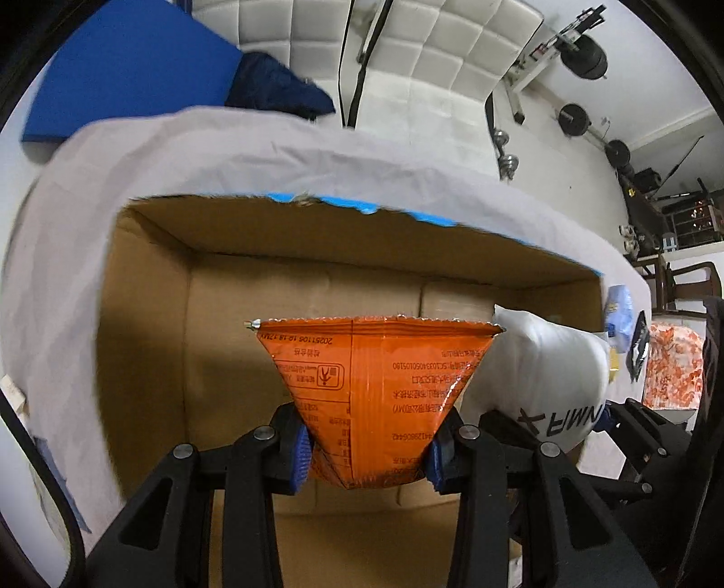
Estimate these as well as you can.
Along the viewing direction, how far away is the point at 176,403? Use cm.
16.7 cm.
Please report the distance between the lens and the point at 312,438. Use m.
0.080 m.
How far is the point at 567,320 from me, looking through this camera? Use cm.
20.6 cm.
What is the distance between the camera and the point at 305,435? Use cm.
7.6 cm.
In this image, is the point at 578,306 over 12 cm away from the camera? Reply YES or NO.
YES.
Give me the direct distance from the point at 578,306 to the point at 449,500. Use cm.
22.8 cm.
